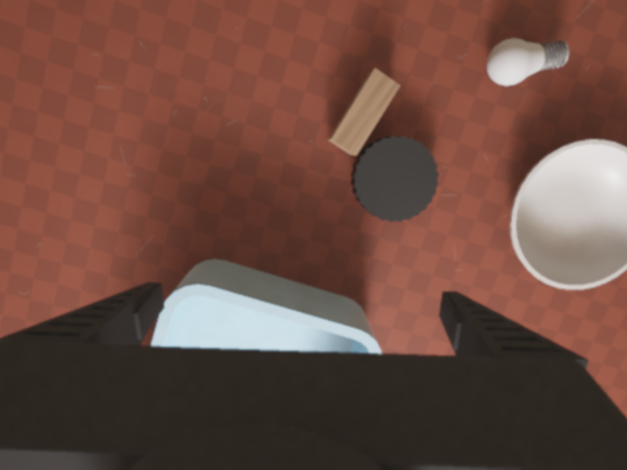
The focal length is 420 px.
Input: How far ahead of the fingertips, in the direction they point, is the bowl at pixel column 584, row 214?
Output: 16 cm
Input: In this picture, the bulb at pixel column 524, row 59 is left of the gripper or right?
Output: right
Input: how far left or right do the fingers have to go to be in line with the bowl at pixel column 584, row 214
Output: 20 cm to the right
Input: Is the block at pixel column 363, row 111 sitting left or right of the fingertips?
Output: right
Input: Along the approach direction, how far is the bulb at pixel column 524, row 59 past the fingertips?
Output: 15 cm
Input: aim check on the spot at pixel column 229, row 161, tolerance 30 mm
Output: no
